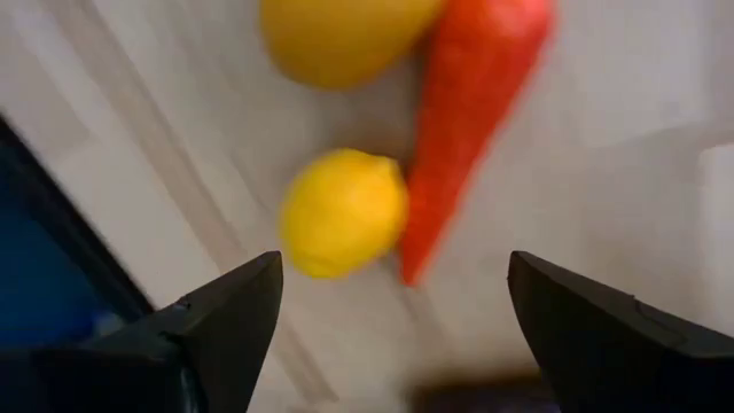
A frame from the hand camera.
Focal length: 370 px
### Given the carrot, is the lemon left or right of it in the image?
left

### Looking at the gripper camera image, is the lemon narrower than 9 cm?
Yes

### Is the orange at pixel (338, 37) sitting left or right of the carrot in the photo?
left

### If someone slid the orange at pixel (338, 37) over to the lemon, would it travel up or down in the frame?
down

